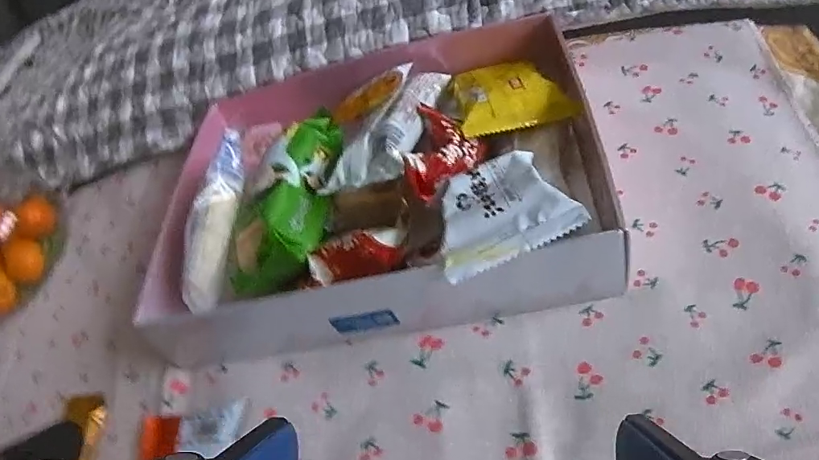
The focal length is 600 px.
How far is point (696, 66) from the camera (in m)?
0.36
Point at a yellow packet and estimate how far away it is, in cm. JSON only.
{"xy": [504, 96], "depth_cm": 32.7}
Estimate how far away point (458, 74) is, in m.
0.39
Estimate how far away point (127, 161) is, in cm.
45.7
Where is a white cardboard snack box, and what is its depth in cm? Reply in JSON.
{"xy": [584, 267], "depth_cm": 25.9}
